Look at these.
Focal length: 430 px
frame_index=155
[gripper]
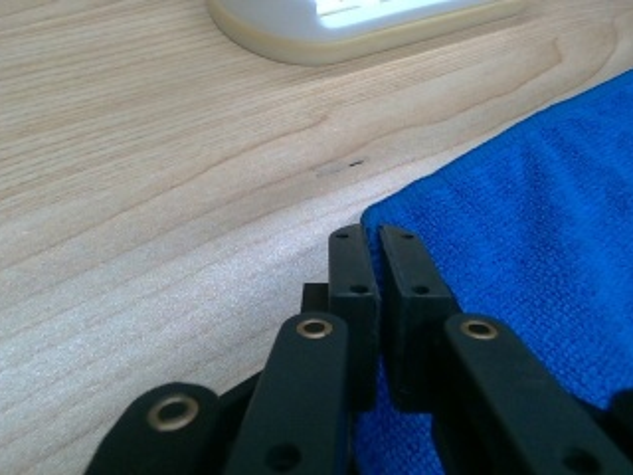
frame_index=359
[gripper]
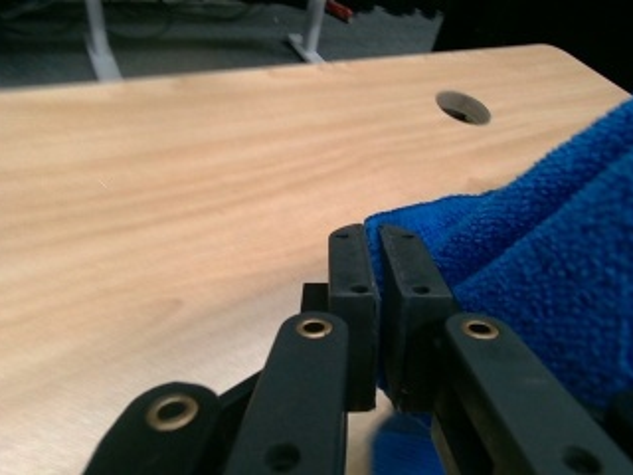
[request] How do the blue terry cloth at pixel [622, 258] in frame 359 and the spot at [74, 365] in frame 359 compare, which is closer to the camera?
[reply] The blue terry cloth at pixel [622, 258] in frame 359.
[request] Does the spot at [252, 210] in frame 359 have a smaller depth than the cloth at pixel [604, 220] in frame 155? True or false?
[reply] False.
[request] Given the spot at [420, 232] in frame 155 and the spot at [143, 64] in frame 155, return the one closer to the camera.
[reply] The spot at [420, 232] in frame 155.
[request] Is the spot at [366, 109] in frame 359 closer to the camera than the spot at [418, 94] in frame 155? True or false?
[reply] False.
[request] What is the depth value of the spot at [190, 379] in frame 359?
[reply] ~17cm.
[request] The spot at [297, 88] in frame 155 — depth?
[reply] ~15cm.
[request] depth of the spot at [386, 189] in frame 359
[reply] ~27cm.
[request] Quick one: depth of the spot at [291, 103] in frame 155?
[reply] ~15cm.
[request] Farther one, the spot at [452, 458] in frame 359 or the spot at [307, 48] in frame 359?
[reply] The spot at [307, 48] in frame 359.
